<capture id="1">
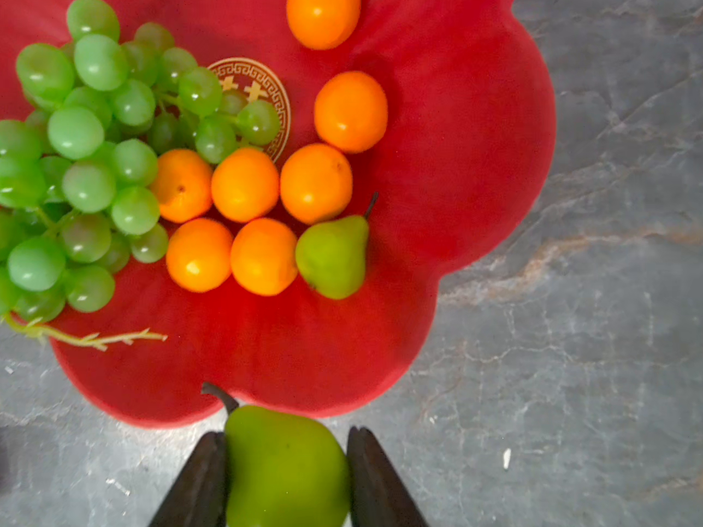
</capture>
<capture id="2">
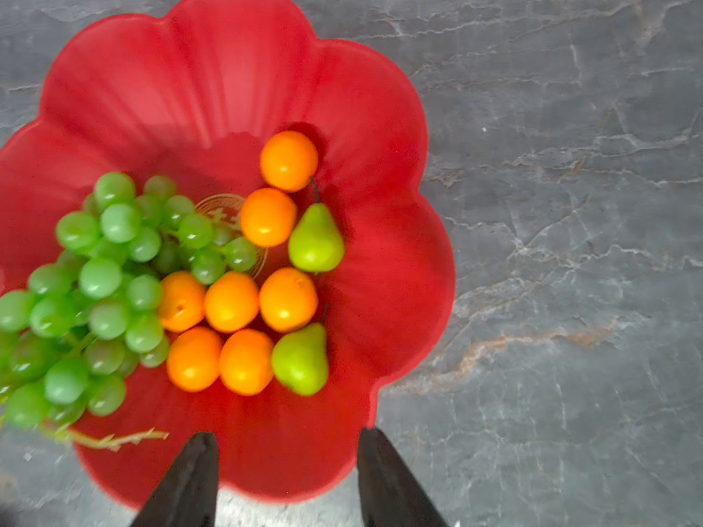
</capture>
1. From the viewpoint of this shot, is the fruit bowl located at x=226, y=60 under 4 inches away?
no
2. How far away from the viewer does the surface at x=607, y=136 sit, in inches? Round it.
Its depth is about 9 inches.
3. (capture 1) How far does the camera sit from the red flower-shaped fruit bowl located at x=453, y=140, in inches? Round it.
The camera is 6 inches from the red flower-shaped fruit bowl located at x=453, y=140.
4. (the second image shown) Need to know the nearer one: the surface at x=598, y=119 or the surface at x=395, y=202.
The surface at x=395, y=202, I think.
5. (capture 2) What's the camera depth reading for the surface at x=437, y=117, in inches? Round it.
I'd estimate 9 inches.
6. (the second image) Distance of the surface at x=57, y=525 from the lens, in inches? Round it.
Estimated at 9 inches.
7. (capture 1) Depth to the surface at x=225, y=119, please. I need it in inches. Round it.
The depth is 6 inches.
